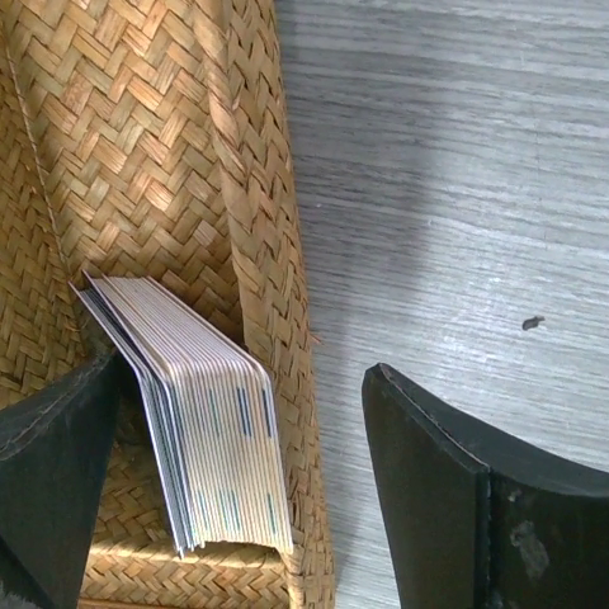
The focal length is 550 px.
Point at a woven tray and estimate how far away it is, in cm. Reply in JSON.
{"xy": [131, 127], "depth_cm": 16.9}
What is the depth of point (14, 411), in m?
0.10
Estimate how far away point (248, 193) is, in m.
0.12
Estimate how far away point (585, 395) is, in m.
0.18
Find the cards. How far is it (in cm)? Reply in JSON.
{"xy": [212, 433], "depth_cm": 13.4}
